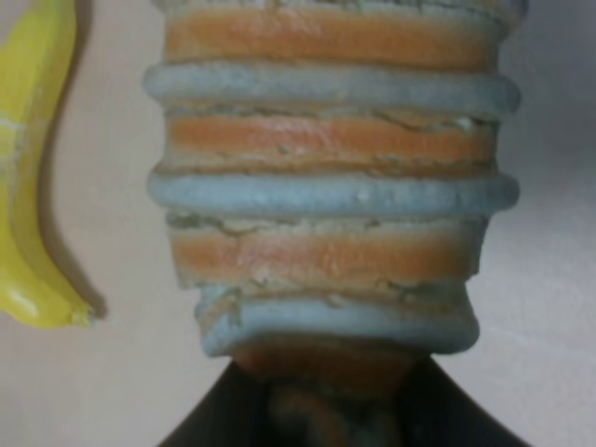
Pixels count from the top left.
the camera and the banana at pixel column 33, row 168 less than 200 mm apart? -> No.
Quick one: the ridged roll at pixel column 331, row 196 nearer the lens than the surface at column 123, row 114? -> Yes.
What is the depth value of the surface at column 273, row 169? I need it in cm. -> 8.5 cm.
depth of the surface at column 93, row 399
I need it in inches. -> 14.3 in.
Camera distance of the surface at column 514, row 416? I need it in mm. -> 271 mm.
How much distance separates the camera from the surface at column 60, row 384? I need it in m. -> 0.370 m.
